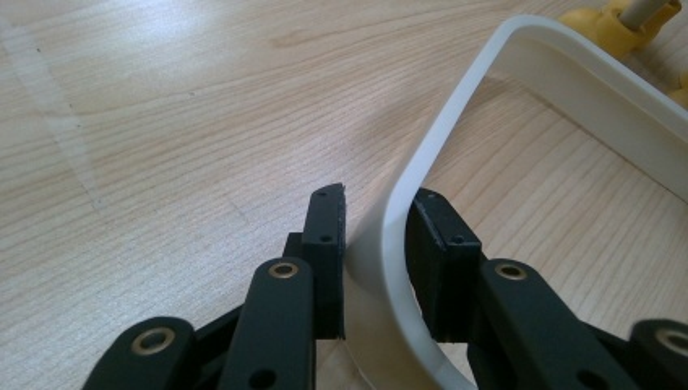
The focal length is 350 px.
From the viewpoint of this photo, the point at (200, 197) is 0.121 meters away.
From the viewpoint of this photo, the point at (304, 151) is 0.140 meters away.
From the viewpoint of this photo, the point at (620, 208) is 0.173 meters away.
